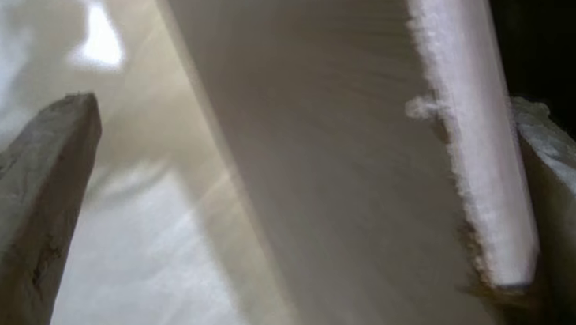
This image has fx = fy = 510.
Prompt: How far does the camera sit from the surface at [137, 303] in millimetres?
Response: 533 mm, roughly.

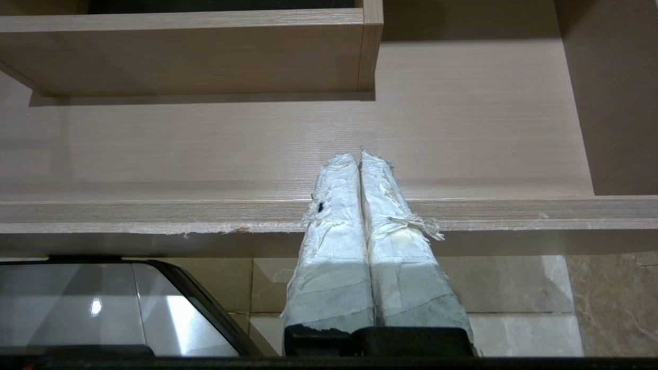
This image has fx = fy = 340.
Prompt: How far does the camera sit from the surface at [257, 149] in millimetres?
Response: 384 mm, roughly.

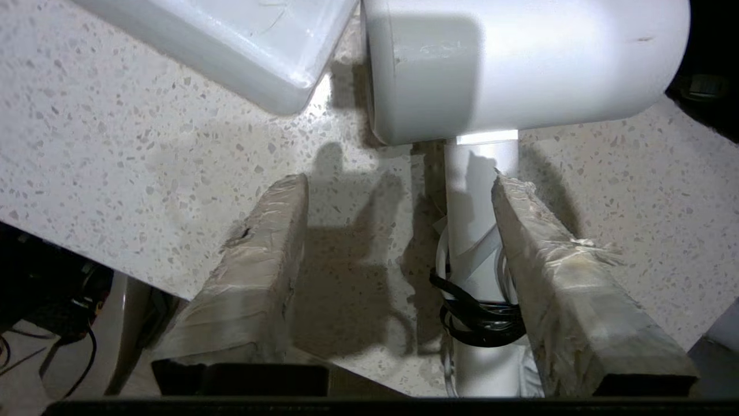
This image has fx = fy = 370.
Prompt: How far does the camera sit from the surface at [546, 27] in millimetres?
Response: 142 mm, roughly.

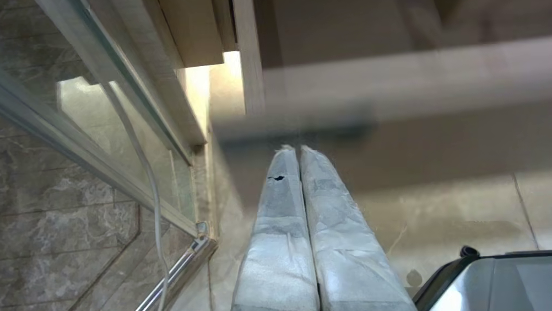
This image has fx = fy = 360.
Prompt: How far does the camera sit from the surface at [193, 282] in millimetres?
Response: 592 mm, roughly.

